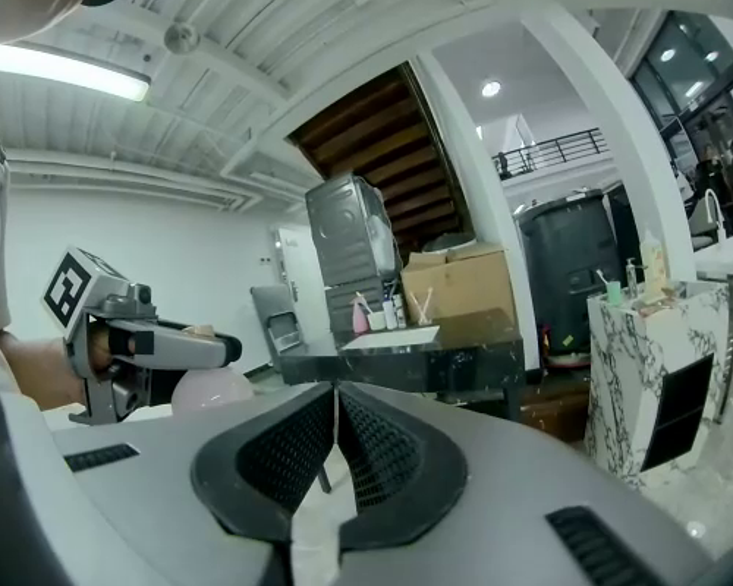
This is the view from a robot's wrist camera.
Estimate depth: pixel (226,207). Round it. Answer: The depth is 2.4 meters.
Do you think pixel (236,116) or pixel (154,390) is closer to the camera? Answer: That's pixel (154,390).
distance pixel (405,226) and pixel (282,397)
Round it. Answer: That's roughly 3.1 meters.
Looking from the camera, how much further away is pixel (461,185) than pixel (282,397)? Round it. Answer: Depth difference is 2.6 meters.
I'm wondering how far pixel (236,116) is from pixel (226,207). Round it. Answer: approx 1.3 meters
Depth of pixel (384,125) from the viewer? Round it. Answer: It's 1.8 meters away.
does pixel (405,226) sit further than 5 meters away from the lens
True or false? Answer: false
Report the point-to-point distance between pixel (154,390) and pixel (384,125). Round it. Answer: Just about 2.4 meters.
